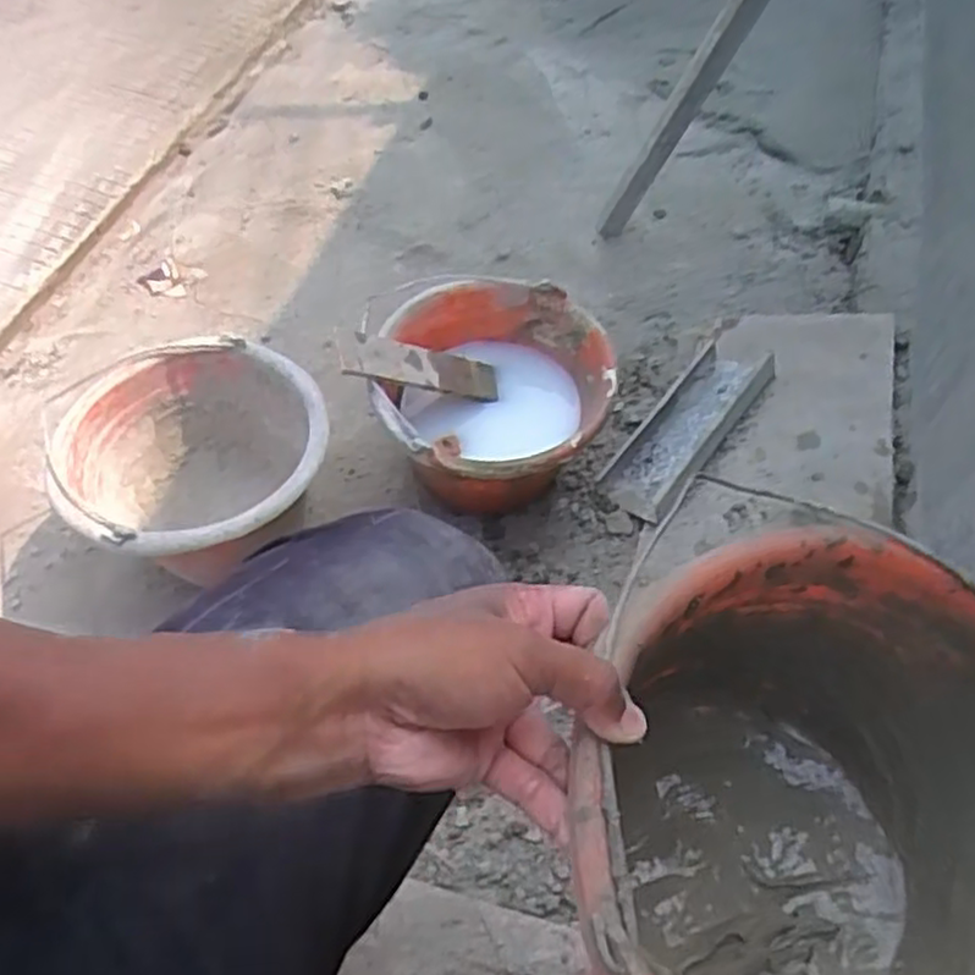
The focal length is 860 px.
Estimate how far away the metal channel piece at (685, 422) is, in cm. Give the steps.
Edge pixels: (769, 353), (637, 519)
Physical size ≈ 23.3 cm
Apparent size = √((769 − 637)² + (519 − 353)²) = 212 px
Depth = focal length × physical size / apparent size = 860 × 23.3 / 212 = 94.5 cm
